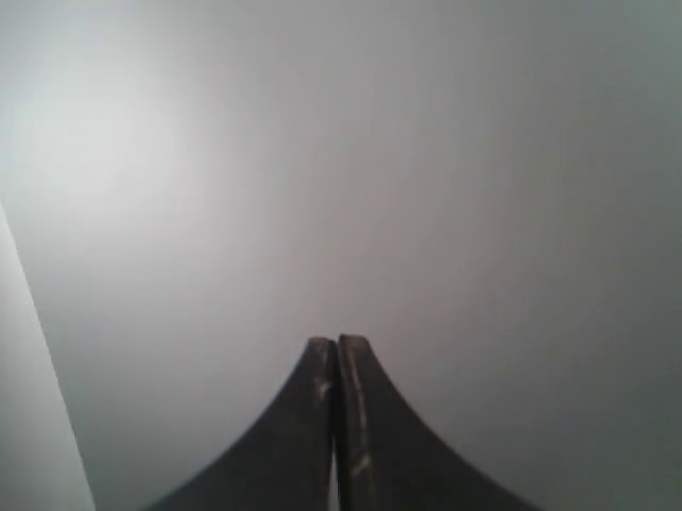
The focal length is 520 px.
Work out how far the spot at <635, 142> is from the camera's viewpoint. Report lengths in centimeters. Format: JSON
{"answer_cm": 86.0}
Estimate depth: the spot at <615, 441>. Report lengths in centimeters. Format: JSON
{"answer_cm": 93.7}
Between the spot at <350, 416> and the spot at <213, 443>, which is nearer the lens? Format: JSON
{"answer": "spot at <350, 416>"}
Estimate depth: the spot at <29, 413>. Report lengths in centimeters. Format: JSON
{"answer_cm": 116.2}
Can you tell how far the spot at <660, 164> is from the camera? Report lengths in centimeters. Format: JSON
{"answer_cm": 86.1}
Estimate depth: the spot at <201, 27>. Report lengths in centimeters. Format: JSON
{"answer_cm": 92.2}
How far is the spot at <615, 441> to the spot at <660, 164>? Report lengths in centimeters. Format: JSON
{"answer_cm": 48.7}
